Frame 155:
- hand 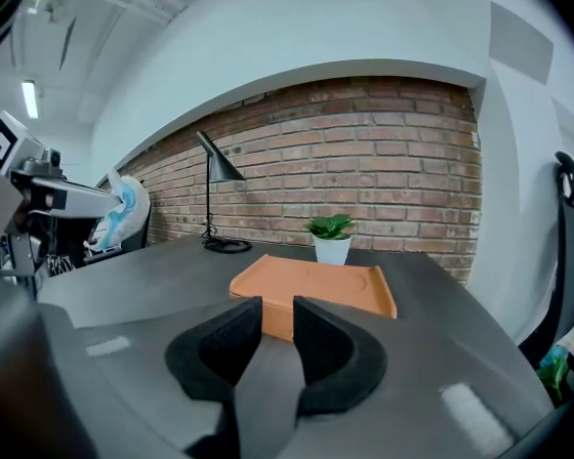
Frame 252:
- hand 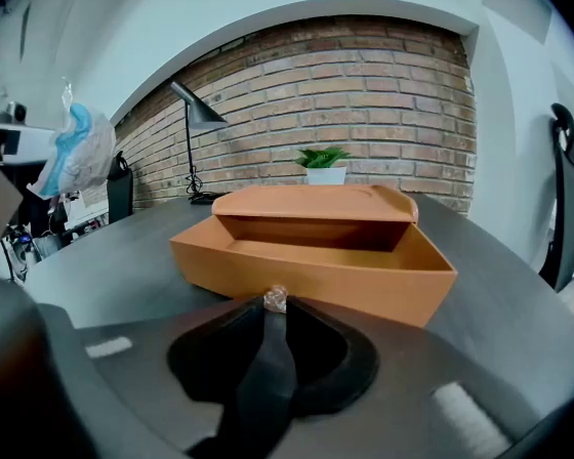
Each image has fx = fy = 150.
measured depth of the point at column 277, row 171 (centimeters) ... 60
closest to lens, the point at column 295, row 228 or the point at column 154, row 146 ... point at column 295, row 228
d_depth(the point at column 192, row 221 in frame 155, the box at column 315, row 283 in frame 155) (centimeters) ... 61
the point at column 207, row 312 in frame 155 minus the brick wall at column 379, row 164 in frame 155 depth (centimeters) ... -43
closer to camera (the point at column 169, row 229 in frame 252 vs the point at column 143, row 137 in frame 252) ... point at column 169, row 229 in frame 252
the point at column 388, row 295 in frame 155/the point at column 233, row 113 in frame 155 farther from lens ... point at column 233, row 113 in frame 155
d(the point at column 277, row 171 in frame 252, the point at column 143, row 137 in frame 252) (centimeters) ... 100
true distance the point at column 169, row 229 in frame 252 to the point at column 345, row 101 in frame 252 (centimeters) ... 69
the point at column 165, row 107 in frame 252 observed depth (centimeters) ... 57
